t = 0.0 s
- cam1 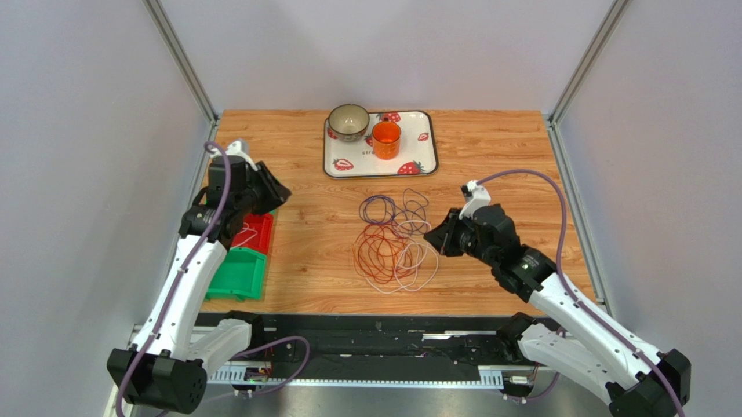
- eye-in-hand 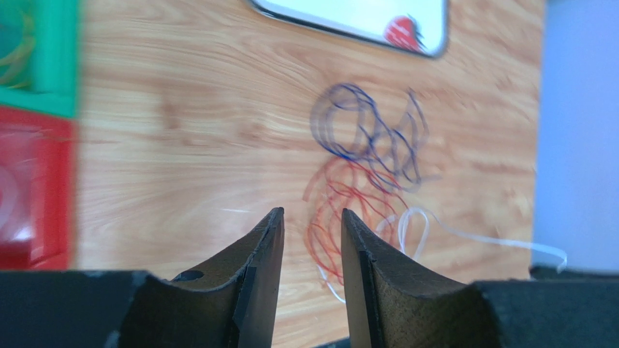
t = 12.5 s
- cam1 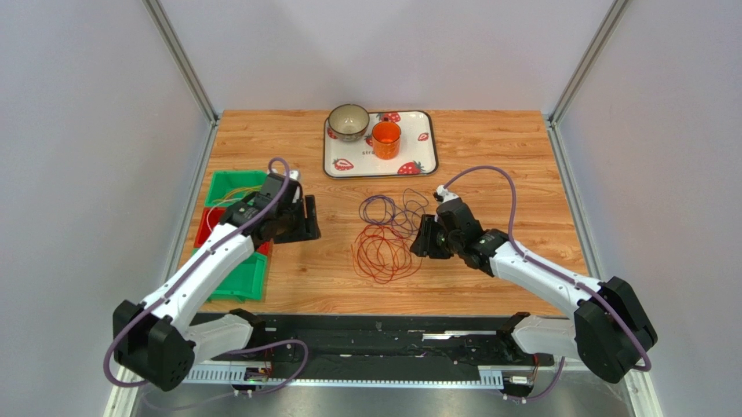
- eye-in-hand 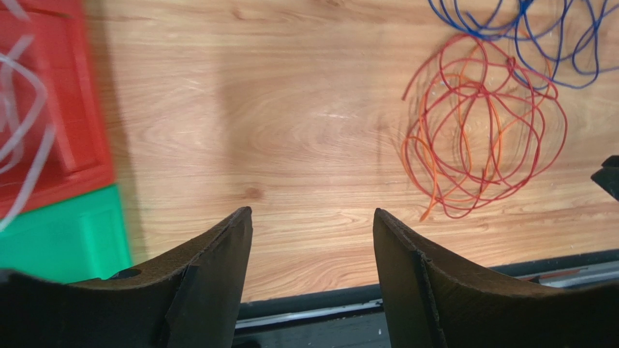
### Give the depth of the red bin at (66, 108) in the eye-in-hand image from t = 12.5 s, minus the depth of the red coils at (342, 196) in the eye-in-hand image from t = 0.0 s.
-24.2 centimeters

